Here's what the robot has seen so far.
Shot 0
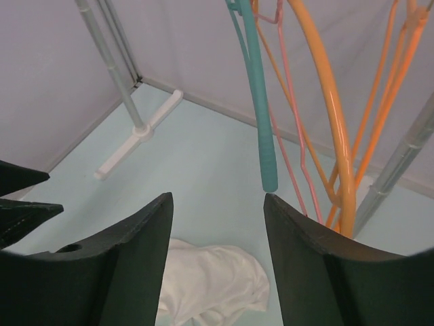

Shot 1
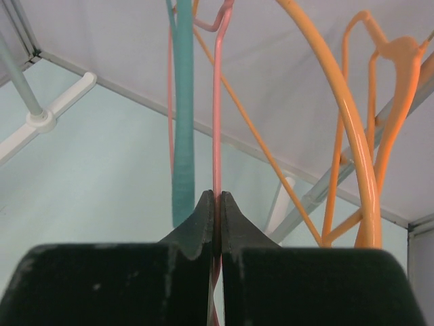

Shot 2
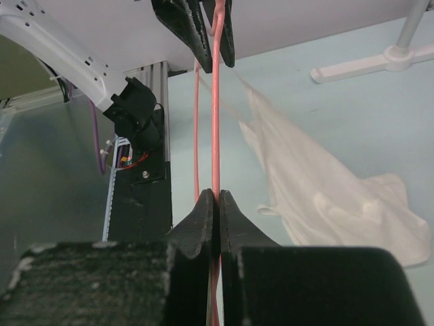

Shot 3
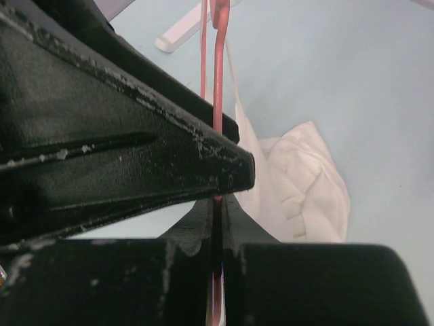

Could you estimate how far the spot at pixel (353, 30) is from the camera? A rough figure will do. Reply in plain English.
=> The camera is 18 inches from the spot at pixel (353, 30).
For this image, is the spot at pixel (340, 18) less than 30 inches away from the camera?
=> Yes
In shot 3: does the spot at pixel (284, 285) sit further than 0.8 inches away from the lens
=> Yes
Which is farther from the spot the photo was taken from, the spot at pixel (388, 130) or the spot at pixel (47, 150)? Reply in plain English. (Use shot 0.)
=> The spot at pixel (47, 150), I'd say.
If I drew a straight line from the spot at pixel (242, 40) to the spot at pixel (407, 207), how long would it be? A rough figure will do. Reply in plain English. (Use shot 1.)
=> It comes to 23 inches.
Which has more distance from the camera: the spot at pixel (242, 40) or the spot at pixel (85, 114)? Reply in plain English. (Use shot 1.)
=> The spot at pixel (85, 114) is more distant.
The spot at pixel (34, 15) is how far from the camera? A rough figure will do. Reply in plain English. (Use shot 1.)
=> The camera is 27 inches from the spot at pixel (34, 15).
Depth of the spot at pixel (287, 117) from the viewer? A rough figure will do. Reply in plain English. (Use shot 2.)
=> It's about 22 inches away.
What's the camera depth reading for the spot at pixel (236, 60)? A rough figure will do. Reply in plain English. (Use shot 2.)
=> Looks like 28 inches.
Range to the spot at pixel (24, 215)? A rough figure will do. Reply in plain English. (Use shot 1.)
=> 21 inches.
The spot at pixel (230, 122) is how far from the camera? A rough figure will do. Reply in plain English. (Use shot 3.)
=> Maybe 5 inches.
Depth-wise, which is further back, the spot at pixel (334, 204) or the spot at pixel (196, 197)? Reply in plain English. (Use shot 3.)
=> Farther: the spot at pixel (334, 204)
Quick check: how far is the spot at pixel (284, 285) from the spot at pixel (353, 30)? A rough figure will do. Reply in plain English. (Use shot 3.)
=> I get 22 inches.
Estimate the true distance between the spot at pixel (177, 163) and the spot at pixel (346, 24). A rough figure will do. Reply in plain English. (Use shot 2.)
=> Roughly 25 inches in a straight line.
